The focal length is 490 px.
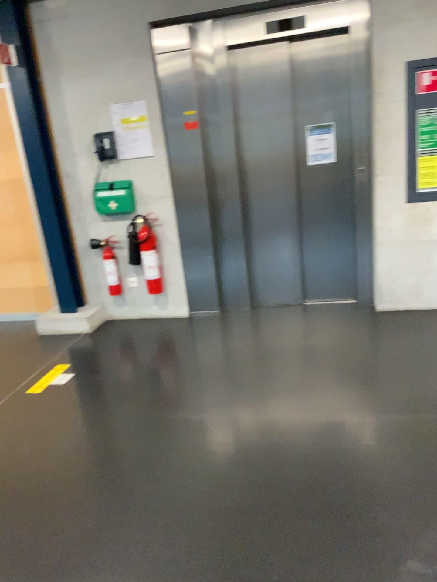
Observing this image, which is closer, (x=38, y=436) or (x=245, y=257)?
(x=38, y=436)

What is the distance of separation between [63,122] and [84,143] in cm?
24

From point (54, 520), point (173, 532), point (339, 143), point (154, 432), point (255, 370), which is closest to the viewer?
point (173, 532)

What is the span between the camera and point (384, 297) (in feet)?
12.8

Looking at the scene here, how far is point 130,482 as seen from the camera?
2.17 metres

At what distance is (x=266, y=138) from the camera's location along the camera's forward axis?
3869 mm

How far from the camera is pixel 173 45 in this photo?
11.9ft

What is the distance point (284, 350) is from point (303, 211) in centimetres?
129

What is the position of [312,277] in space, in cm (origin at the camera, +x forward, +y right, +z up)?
(420, 81, 6)

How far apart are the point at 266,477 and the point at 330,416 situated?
563 mm

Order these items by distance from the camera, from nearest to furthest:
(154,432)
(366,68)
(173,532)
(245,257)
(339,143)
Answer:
1. (173,532)
2. (154,432)
3. (366,68)
4. (339,143)
5. (245,257)

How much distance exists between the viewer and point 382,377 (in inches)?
111

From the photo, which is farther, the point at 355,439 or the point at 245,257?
the point at 245,257

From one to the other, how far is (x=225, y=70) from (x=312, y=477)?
2991 mm

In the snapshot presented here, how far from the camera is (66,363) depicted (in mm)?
3490

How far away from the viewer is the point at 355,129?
3744 mm

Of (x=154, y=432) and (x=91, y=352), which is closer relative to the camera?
(x=154, y=432)

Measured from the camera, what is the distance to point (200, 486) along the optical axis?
2098 mm

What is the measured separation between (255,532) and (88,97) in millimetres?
3357

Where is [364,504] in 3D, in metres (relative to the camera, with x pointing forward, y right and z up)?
(1.90, 0.57, -0.86)

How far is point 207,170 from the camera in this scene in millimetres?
3854

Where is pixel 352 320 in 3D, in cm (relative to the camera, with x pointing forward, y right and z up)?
(373, 104, -28)

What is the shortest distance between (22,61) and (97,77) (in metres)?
0.67
